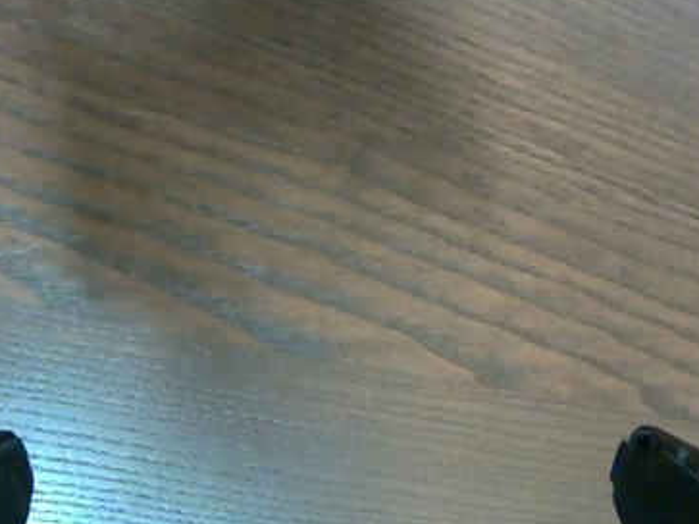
Q1. Along the camera's depth axis, how much farther is the surface at column 609, row 313 than the surface at column 137, row 24? Reply in plain English.
A1. The surface at column 609, row 313 sits 2.4 inches further back.

Q2. Which is at a greater distance from the camera, the surface at column 626, row 417 or the surface at column 83, row 26? Reply in plain English.
A2. The surface at column 626, row 417 lies farther out.

Q3. What is the direct line distance between the surface at column 83, row 26 and the surface at column 137, row 24? Reply in plain English.
A3. Roughly 0.7 inches in a straight line.

Q4. How far does the surface at column 457, row 299 lie from the point of view of this shot? Reply in plain English.
A4. 9.8 inches.

Q5. Work out whether the surface at column 653, row 64 or the surface at column 364, row 272 is the more distant one. Reply in plain English.
A5. Probably the surface at column 653, row 64.

Q6. If you stretched a string from the surface at column 609, row 313 straight to the surface at column 457, row 299, how long would it be? Reply in plain English.
A6. Around 2.9 inches.

